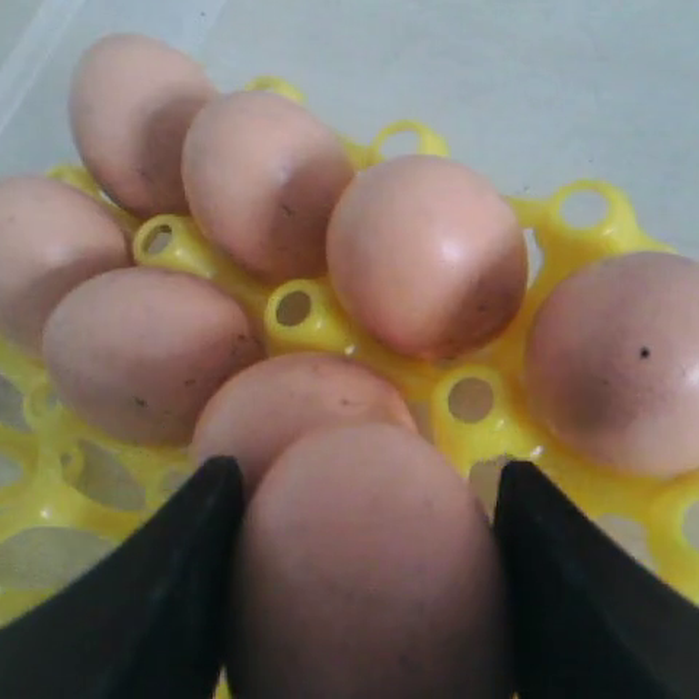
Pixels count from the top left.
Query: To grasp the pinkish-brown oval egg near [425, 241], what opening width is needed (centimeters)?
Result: around 4 cm
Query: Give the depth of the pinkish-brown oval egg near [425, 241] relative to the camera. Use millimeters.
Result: around 142 mm
